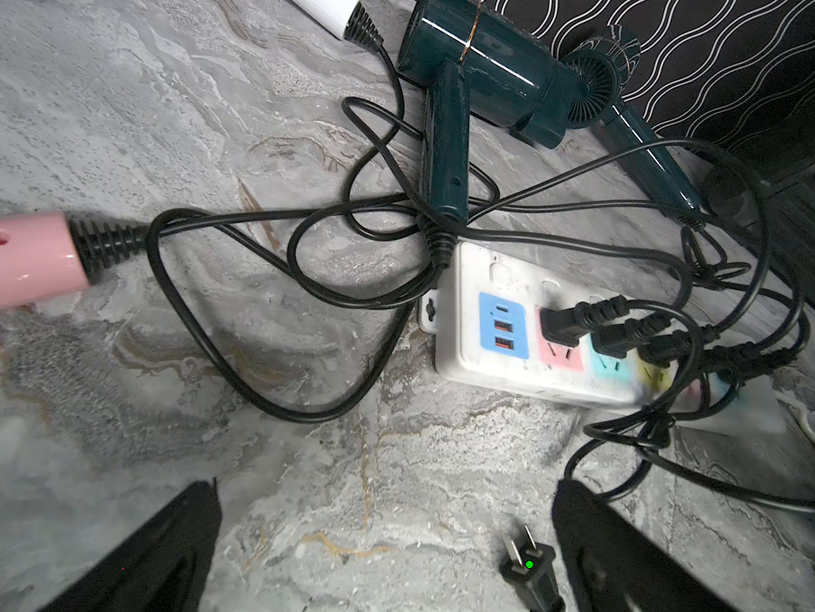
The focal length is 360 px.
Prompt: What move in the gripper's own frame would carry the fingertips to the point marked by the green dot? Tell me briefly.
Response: 0.073 meters right, 0.109 meters down and 0.044 meters forward.

